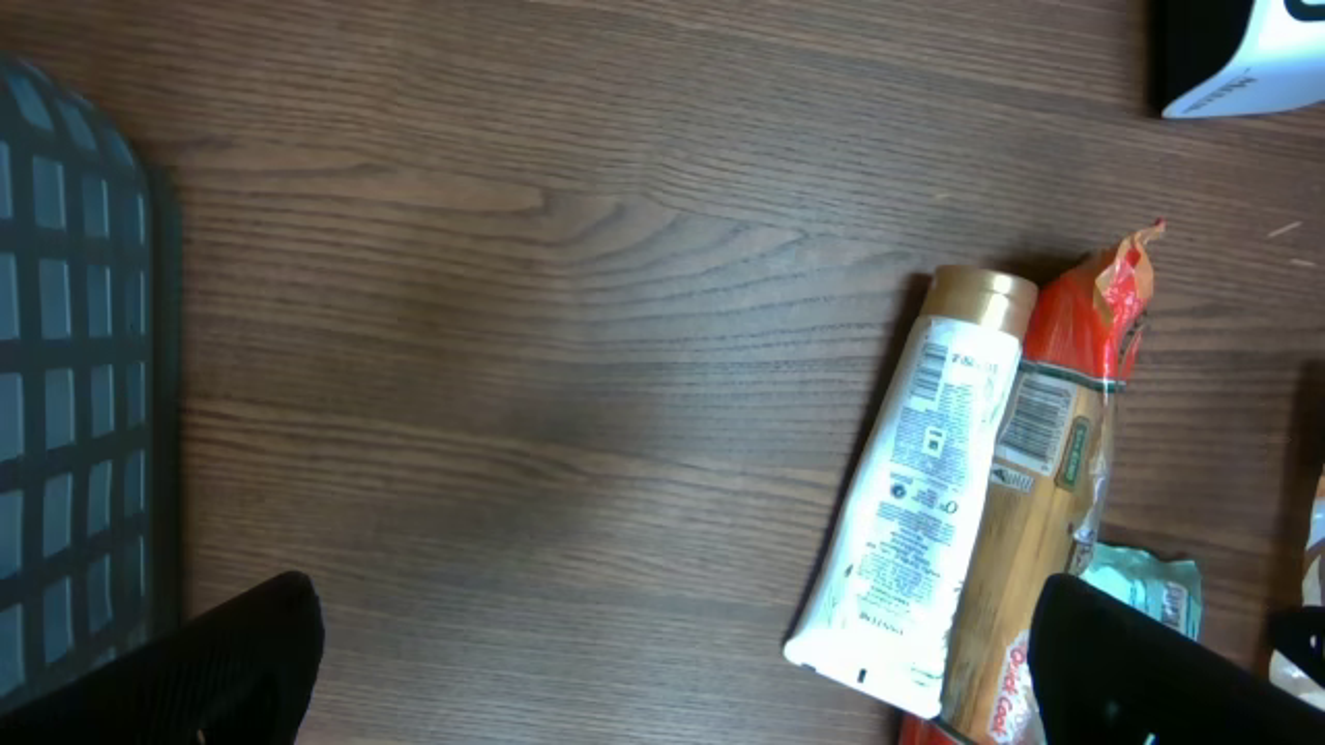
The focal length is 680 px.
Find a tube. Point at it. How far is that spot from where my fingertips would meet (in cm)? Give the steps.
Where the fingertips would meet: pixel (658, 612), depth ~ 9.5 cm
Tube: pixel (866, 638), depth ~ 32.9 cm
Forward = object depth - fingertip depth = 32.9 - 9.5 = 23.4 cm
Right of the fingertips ~ 10.0 cm
Down from the fingertips ~ 9.6 cm
Straight-line distance = sqrt(forward**2 + right**2 + down**2) = sqrt(23.4**2 + 10.0**2 + 9.6**2) = 27.2 cm
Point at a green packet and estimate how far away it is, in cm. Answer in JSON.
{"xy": [1156, 586], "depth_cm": 34.3}
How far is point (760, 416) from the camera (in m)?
0.343
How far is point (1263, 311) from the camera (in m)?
0.362
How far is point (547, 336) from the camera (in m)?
0.331
